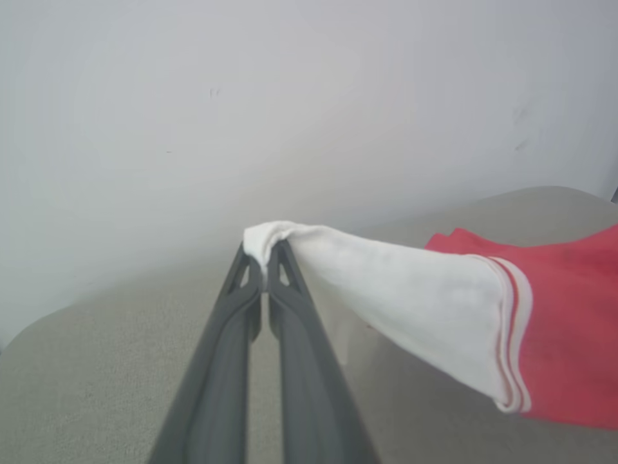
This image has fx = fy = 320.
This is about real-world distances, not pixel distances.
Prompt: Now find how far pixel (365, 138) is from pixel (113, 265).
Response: 0.603 metres.

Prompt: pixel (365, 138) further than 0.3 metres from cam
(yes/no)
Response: Yes.

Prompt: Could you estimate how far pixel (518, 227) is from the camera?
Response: 0.551 metres.

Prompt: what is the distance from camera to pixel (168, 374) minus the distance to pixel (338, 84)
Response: -0.232 metres.

